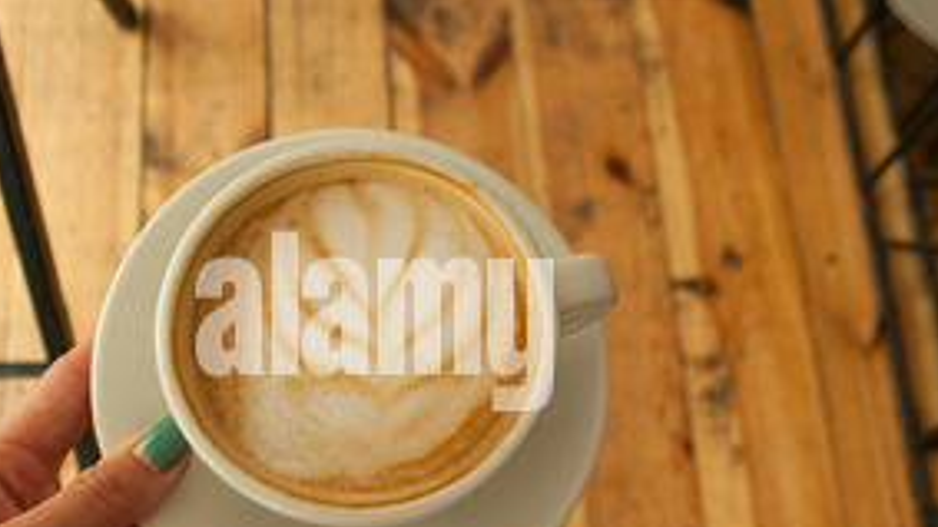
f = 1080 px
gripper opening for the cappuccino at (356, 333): 9.8 cm
